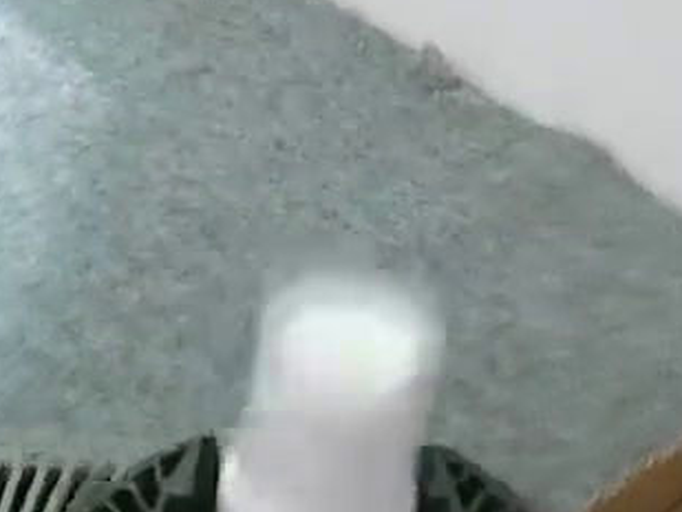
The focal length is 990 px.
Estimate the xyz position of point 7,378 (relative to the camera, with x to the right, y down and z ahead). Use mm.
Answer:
(-139, 51, 412)

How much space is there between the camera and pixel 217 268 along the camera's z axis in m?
0.481

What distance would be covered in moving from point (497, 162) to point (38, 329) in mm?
286

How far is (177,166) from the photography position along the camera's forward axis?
53.3 cm

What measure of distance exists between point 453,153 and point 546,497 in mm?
231

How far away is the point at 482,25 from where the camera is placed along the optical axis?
66.6 centimetres

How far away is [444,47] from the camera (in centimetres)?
69.0

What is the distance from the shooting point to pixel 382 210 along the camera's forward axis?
535 millimetres

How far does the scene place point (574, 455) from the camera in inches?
17.35

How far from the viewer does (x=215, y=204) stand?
0.515 meters

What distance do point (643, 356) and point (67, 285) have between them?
0.280m

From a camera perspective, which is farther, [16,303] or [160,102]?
[160,102]

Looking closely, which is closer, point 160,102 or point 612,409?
point 612,409

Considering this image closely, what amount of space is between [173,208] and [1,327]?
11.2 cm

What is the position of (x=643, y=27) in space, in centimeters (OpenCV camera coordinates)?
(17.5, -13.3, 58.4)

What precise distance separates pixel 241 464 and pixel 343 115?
474 millimetres

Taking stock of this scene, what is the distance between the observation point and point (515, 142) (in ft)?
1.982

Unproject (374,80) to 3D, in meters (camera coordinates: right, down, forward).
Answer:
(0.021, -0.110, 0.627)

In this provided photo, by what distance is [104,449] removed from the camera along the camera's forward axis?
0.393 m

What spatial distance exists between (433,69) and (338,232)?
7.05 inches
